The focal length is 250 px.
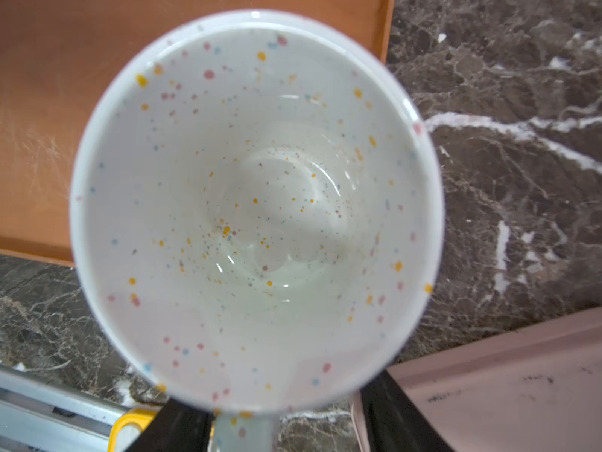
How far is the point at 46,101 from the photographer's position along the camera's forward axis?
15.3 centimetres

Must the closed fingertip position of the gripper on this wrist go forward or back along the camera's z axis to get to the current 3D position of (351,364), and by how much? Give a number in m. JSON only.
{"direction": "back", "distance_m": 0.030}

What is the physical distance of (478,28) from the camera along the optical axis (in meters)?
0.154

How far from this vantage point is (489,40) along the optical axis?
0.506 ft

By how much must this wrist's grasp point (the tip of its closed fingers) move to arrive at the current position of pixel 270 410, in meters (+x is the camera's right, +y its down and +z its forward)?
(-0.001, -0.009, -0.033)

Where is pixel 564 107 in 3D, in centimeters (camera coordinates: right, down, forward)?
(15.1, -6.4, 15.5)

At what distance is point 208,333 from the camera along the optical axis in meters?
0.080

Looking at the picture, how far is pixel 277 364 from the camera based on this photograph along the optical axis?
0.073 meters

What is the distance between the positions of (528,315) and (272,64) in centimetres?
19.0

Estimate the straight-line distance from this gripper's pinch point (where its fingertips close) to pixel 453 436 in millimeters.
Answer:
98

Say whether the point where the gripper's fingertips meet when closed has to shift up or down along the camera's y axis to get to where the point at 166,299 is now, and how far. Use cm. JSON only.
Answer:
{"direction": "up", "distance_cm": 2.9}

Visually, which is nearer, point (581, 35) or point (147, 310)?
point (147, 310)

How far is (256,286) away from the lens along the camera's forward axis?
140 millimetres

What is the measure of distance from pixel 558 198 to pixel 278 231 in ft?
0.535

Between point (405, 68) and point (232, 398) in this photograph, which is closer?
point (232, 398)

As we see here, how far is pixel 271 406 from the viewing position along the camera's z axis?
61mm

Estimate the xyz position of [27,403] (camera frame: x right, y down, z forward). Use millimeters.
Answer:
(-187, 113, 161)

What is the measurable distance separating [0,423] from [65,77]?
0.221 m

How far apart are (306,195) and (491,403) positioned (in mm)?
132

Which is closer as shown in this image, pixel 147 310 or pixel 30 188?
pixel 147 310

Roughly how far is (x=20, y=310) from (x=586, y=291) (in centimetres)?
35.4

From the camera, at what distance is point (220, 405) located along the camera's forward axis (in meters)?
0.061

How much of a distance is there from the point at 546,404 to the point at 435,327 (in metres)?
0.052

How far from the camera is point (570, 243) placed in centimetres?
15.6

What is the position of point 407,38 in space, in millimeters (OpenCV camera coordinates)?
(62, -104, 154)
